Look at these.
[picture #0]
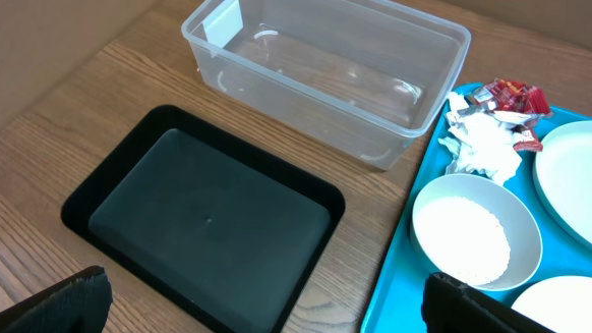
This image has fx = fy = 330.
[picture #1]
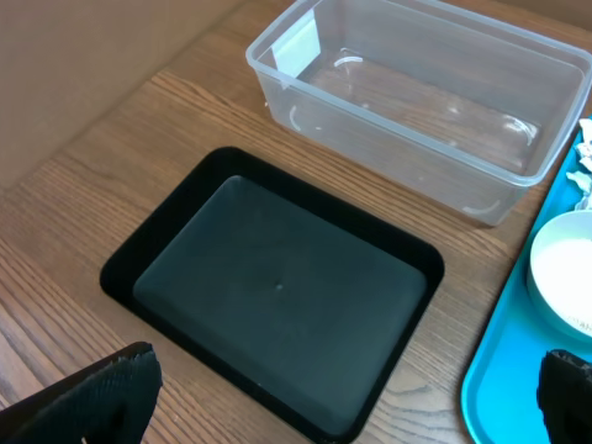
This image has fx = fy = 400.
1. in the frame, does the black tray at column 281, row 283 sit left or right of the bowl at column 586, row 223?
left
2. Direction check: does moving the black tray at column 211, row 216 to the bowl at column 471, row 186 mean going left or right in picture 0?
right
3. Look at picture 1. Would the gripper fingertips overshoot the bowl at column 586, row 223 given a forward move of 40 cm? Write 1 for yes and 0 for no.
1
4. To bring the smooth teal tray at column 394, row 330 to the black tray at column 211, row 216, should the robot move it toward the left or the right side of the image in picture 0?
left
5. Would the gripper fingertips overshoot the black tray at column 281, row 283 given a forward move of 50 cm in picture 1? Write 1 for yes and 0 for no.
1
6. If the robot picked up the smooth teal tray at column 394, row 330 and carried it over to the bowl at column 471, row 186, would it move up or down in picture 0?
up
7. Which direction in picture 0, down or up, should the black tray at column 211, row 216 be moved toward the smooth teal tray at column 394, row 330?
down
